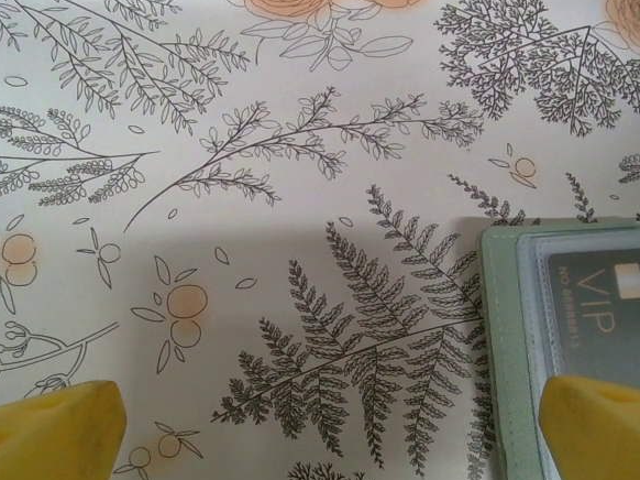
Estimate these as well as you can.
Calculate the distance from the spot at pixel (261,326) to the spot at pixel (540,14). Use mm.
160 mm
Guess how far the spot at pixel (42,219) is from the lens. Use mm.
143 mm
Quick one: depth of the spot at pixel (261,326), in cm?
14 cm
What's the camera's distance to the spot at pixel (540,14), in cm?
17 cm
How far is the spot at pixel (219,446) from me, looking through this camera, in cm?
13 cm
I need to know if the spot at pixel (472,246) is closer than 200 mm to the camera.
yes
